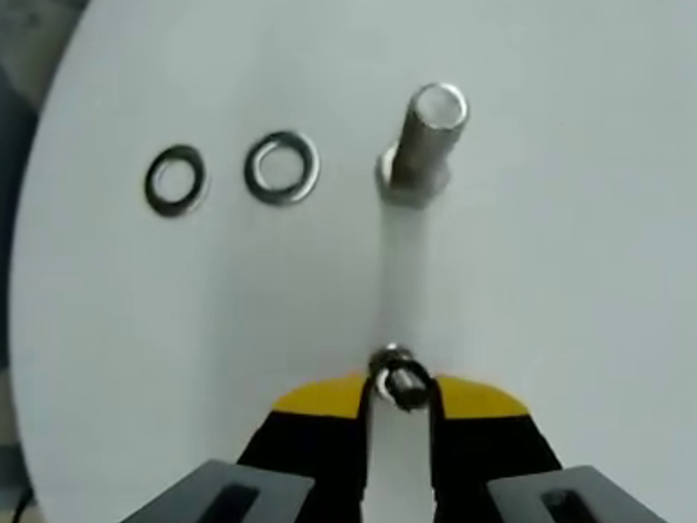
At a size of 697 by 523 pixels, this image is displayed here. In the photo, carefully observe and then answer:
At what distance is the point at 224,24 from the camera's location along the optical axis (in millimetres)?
184

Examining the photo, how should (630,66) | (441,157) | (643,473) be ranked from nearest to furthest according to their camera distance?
(441,157), (643,473), (630,66)

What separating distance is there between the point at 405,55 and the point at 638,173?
147mm

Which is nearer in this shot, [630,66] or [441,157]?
[441,157]

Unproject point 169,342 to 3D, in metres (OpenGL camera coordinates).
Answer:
(-0.083, -0.039, -0.164)

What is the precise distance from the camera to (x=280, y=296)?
0.165m

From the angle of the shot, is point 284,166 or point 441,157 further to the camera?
point 284,166

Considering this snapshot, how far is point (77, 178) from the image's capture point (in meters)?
0.175

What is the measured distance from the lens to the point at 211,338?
0.164 metres

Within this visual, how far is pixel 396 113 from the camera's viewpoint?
0.570 ft

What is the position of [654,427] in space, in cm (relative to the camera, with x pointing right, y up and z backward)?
(16.5, -10.2, -15.0)

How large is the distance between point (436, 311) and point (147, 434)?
152mm

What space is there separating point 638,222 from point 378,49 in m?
0.170

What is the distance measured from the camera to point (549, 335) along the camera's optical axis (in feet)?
0.524

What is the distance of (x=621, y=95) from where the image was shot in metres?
0.173

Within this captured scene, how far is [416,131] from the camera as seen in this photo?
11.3cm

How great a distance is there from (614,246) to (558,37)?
0.131m

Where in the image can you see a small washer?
(403, 380)
